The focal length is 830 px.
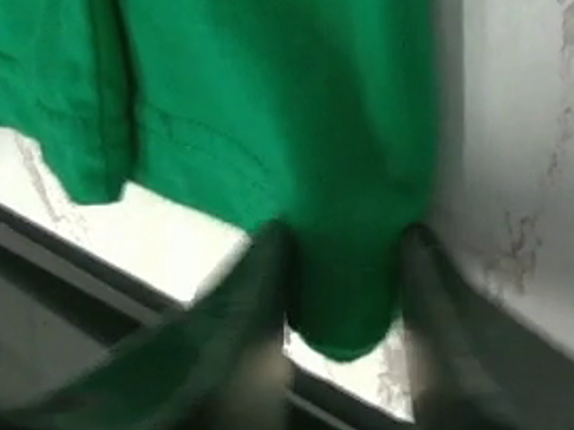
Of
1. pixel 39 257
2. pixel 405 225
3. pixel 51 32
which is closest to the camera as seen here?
pixel 405 225

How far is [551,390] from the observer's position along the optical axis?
0.075 meters

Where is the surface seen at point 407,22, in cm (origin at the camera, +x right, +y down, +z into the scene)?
(1.9, -3.0, 12.6)

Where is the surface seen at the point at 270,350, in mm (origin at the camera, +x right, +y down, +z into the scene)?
(-2, 17, 111)

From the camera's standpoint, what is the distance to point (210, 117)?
0.171m

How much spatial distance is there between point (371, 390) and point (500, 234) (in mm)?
60

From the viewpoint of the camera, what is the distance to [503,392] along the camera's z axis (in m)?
0.075

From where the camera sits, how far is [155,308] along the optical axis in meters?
0.245

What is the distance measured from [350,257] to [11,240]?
20.2 cm

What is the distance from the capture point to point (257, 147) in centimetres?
15.8

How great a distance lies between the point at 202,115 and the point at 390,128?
0.174 ft

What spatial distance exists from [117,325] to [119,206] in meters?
0.049

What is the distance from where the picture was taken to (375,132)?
137 millimetres

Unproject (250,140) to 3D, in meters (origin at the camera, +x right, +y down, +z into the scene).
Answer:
(-0.007, -0.014, 0.160)

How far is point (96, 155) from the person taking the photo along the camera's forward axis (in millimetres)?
197

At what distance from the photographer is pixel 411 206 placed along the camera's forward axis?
0.141m

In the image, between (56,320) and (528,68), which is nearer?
(528,68)

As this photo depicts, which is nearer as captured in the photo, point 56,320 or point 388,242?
point 388,242

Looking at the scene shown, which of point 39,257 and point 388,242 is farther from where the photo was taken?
point 39,257

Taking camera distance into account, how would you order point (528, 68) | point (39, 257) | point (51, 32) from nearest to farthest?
point (528, 68)
point (51, 32)
point (39, 257)

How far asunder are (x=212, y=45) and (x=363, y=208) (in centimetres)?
4.1

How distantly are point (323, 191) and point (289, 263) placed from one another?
0.048ft

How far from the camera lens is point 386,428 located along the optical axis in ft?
0.612
